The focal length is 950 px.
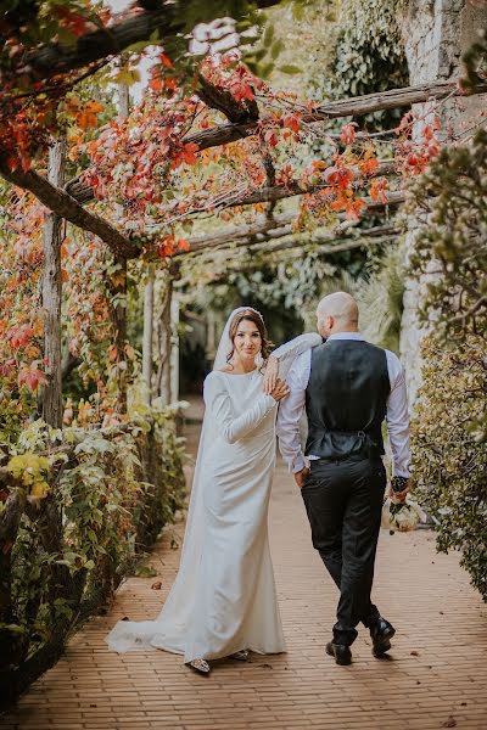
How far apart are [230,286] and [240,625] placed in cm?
1094

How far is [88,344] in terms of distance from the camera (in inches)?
282

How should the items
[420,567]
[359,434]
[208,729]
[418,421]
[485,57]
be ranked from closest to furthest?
[485,57], [208,729], [359,434], [418,421], [420,567]

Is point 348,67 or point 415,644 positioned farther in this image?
point 348,67

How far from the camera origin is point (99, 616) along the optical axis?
18.9ft

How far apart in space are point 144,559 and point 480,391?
3070 millimetres

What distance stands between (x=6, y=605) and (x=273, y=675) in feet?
4.80

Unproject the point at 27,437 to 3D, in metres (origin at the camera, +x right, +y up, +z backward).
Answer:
(-1.14, -0.38, -5.01)

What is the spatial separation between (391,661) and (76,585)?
174cm

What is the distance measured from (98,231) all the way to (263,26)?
7.71 feet

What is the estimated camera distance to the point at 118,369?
705 centimetres

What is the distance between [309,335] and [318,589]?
7.66 feet

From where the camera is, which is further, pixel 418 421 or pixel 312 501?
pixel 418 421

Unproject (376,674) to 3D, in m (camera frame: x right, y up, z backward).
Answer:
(0.67, -1.55, -4.75)

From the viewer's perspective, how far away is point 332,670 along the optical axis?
15.9 ft

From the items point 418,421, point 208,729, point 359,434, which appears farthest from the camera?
point 418,421

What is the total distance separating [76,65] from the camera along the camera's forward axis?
11.4 feet

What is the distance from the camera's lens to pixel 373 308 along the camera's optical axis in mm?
11172

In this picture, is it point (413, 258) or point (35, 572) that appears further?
point (35, 572)

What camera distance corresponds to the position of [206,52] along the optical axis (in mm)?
3818

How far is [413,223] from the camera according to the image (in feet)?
30.0

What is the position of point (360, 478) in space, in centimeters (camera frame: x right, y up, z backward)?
(60, -58, -482)

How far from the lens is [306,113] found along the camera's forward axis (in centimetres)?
598
